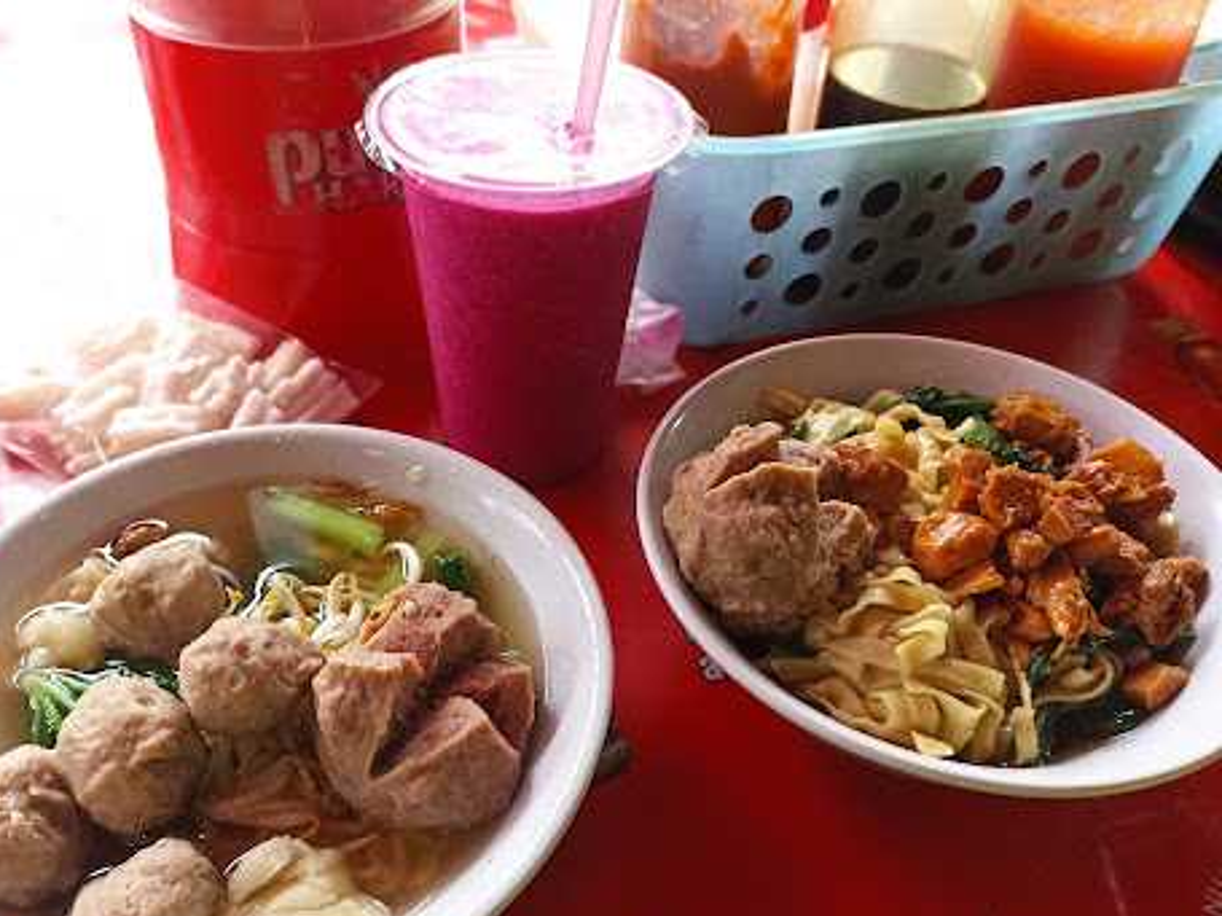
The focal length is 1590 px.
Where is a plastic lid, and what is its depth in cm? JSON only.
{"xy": [522, 122], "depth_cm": 45.8}
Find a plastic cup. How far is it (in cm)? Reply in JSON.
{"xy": [527, 245], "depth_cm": 44.9}
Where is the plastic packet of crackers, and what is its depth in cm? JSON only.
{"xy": [165, 388], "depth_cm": 51.3}
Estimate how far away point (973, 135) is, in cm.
53.0
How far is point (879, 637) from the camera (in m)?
0.434
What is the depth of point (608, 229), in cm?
45.1
